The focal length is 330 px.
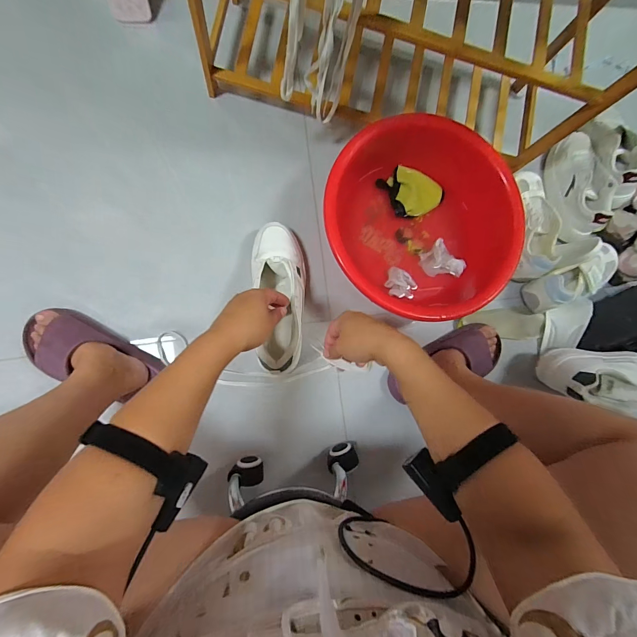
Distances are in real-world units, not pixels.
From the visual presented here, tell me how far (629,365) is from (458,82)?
2.390 ft

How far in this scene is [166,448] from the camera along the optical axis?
281 millimetres

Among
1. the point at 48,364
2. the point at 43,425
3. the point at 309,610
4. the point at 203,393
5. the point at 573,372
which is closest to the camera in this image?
the point at 309,610

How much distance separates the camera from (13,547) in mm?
212

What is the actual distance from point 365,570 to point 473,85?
909 millimetres

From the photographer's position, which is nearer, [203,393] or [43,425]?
[203,393]

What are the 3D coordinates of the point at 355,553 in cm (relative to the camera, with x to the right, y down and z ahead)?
(3.4, 21.6, 30.2)

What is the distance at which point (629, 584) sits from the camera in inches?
8.19

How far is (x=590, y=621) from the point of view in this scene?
0.629 ft

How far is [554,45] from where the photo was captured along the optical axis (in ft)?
2.241

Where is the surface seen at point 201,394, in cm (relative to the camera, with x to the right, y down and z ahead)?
(-11.3, 7.3, 31.7)

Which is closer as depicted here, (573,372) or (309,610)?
(309,610)

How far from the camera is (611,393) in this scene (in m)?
0.690

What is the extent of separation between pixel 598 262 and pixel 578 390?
0.303m

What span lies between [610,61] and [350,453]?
1.166m

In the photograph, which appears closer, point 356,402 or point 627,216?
point 356,402

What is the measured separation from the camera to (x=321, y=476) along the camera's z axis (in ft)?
2.065

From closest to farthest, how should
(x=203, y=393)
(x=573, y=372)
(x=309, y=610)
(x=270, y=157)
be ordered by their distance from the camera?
(x=309, y=610) < (x=203, y=393) < (x=573, y=372) < (x=270, y=157)

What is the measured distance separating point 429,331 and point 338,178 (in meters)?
0.396

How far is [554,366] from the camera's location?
0.670 meters

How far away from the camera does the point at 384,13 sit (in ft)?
1.646

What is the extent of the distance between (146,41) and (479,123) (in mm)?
780

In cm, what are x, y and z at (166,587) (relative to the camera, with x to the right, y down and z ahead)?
(-14.2, 25.2, 30.8)
